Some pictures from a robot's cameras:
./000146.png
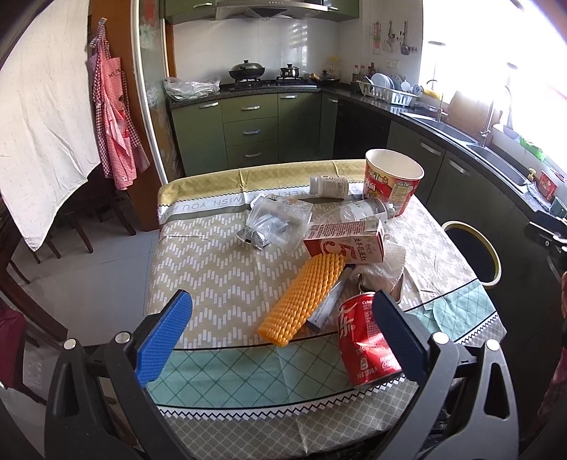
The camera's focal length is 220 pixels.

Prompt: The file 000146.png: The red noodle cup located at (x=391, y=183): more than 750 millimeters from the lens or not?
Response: no

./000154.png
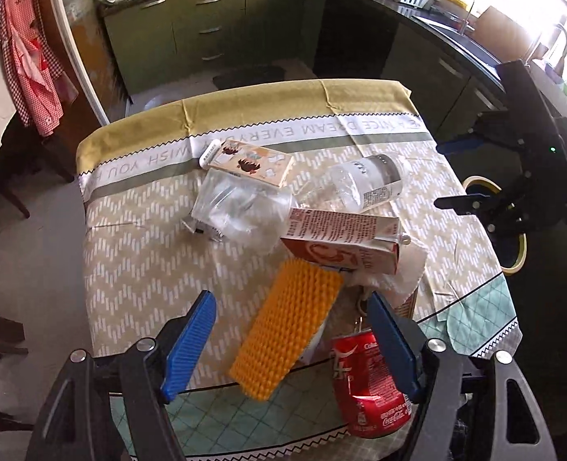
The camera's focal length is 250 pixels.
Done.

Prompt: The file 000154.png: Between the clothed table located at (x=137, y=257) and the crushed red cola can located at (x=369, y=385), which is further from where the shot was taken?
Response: the clothed table

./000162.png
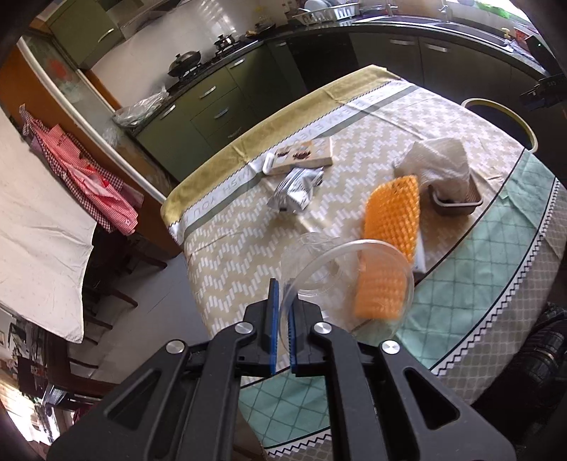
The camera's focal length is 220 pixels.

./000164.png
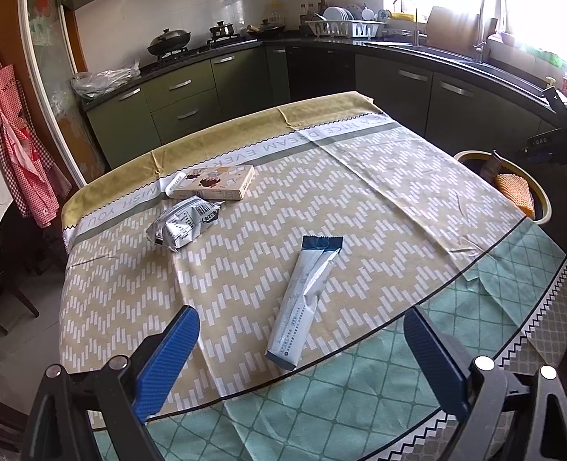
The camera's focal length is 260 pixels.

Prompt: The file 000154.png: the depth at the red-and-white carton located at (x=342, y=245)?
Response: 216 millimeters

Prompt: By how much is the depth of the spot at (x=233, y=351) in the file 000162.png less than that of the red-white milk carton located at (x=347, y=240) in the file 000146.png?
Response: 218 millimeters

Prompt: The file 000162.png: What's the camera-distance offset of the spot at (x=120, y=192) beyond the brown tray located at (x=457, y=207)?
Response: 771 millimeters

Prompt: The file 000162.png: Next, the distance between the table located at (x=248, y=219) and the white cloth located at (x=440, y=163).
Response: 276 millimeters

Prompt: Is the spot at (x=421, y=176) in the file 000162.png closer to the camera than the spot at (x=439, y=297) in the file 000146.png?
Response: yes

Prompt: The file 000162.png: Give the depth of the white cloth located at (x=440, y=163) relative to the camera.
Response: 194 millimeters

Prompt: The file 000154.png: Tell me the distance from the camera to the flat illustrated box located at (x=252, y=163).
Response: 320 millimeters

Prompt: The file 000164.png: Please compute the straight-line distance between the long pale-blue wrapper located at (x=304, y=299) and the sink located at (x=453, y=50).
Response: 1395 millimeters

